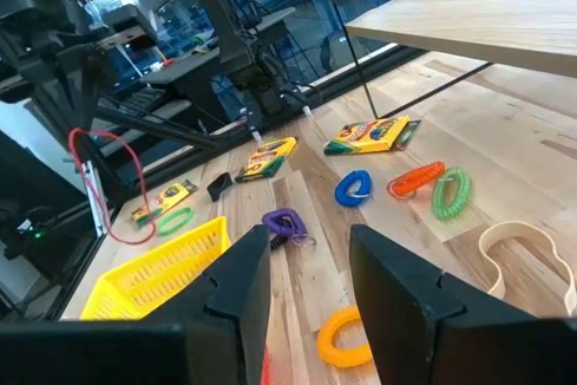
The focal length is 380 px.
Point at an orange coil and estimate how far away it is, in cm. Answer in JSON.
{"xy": [420, 176], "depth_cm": 37.8}
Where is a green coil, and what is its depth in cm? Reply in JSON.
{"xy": [444, 211], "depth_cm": 32.8}
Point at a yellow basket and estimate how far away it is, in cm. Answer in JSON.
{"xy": [143, 284], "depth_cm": 40.4}
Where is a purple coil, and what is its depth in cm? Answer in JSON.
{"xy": [274, 217], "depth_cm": 42.0}
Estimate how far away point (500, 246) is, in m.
0.278
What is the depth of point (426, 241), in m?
0.317
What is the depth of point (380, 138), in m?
0.484
